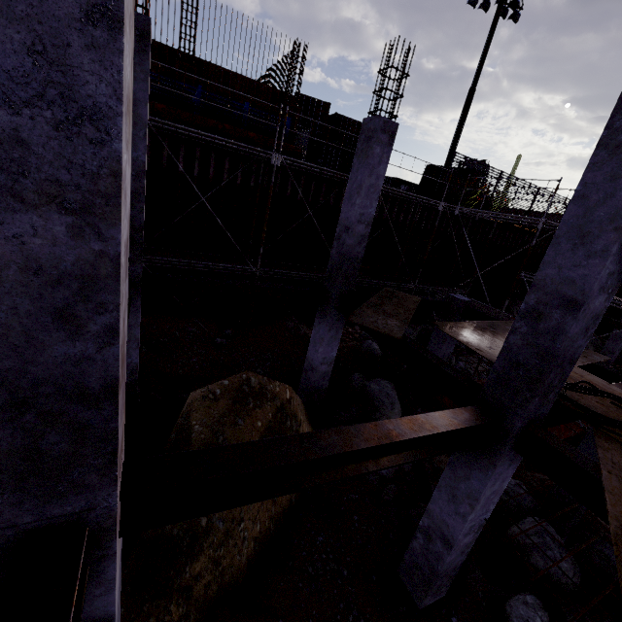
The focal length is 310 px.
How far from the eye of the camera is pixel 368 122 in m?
7.06

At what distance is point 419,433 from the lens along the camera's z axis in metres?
3.44

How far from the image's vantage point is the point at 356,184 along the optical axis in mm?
7402

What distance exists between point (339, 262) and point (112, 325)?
22.1ft

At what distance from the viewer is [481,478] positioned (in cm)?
441

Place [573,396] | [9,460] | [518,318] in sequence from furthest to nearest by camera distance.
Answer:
1. [573,396]
2. [518,318]
3. [9,460]

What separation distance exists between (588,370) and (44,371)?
10.1 meters

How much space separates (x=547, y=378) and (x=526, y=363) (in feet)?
0.87

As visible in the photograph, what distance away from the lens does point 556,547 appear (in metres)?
6.69

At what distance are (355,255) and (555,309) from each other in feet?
15.8

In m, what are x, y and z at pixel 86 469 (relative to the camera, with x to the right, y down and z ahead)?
(-1.25, 0.89, 1.73)

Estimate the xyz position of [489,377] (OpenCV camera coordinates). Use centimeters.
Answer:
(250, 93, 437)

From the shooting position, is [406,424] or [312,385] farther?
[312,385]

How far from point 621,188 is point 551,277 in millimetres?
1063

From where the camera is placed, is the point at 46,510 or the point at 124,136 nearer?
the point at 124,136

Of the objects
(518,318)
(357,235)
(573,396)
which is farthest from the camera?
(357,235)

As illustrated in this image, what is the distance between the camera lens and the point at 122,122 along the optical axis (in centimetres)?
123

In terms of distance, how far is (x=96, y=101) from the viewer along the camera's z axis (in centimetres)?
117

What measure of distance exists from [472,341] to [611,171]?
3.97 meters

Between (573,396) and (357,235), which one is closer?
(573,396)

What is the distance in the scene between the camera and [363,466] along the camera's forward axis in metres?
3.29

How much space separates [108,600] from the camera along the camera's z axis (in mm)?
2189

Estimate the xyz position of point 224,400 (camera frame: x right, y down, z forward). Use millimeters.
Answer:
(-1542, 1593, 5512)
